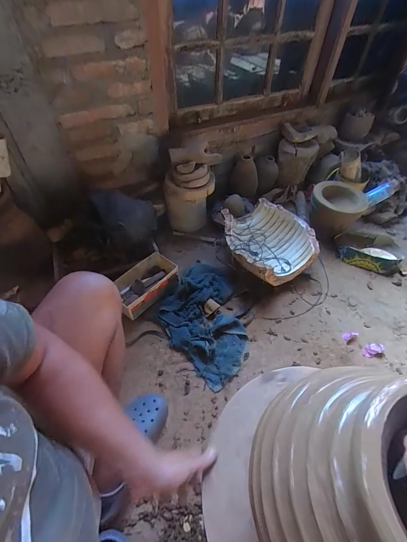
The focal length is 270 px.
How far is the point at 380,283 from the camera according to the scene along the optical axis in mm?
1039

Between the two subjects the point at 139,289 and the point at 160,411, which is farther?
the point at 139,289

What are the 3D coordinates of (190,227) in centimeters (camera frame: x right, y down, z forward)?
(-5.5, -18.9, 115.1)

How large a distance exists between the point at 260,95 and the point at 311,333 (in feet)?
3.463

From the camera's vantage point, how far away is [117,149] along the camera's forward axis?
1.016 metres

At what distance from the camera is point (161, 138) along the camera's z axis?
41.23 inches

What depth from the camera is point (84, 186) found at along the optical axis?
1.096 metres

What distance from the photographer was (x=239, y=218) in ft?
3.757

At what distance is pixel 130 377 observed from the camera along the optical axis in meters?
0.806

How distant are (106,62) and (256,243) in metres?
0.798

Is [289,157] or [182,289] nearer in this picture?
[182,289]

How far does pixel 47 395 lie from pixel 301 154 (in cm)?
130.0

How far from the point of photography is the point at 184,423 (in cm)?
73.4

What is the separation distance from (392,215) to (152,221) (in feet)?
3.649

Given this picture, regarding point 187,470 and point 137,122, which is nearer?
point 187,470

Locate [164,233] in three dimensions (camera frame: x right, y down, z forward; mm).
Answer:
(-174, -168, 1182)

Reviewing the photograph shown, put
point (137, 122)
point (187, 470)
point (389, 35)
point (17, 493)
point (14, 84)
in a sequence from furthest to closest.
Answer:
point (389, 35) → point (137, 122) → point (14, 84) → point (187, 470) → point (17, 493)

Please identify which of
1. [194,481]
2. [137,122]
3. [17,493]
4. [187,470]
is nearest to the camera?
[17,493]

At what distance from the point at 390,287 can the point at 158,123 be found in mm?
1108

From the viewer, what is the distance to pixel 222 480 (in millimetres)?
447

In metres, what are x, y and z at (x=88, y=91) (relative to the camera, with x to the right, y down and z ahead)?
(-0.381, -0.595, 0.876)

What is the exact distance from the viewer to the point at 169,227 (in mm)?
1166

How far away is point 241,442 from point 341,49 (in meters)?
1.546
